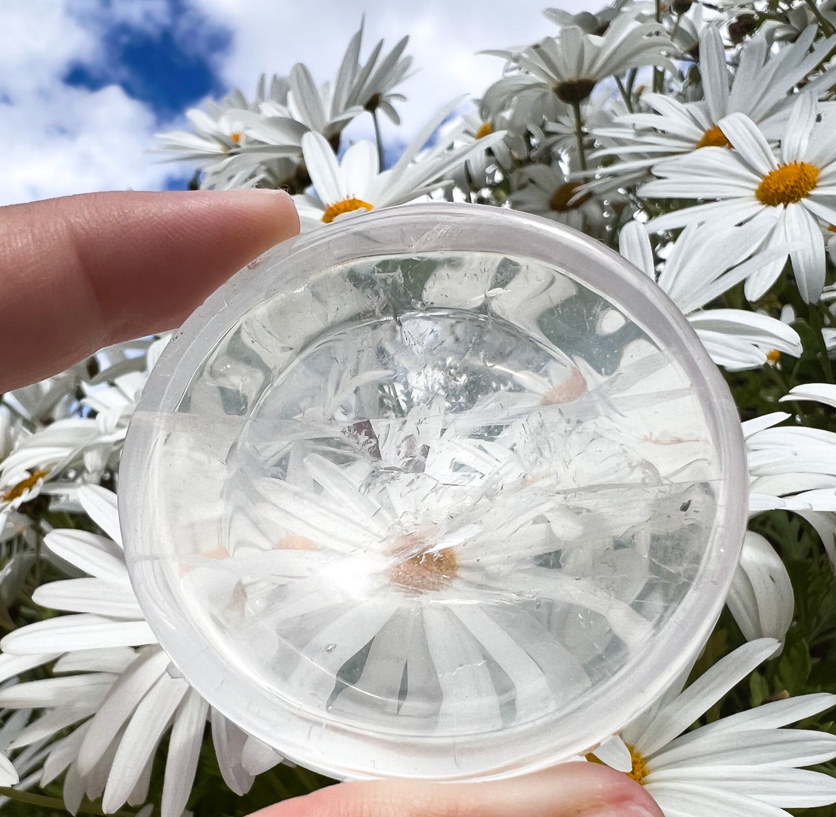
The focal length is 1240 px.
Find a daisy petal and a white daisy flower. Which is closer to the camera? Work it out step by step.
Daisy petal: at (704, 693), depth ≈ 19.0 cm
White daisy flower: at (374, 183), depth ≈ 28.2 cm
Compare the depths: 19.0 < 28.2
Closer: daisy petal
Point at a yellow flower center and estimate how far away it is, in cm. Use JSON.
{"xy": [422, 566], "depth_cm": 19.2}
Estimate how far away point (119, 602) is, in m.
0.210
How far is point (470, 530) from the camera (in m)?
0.192
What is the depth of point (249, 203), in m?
0.219
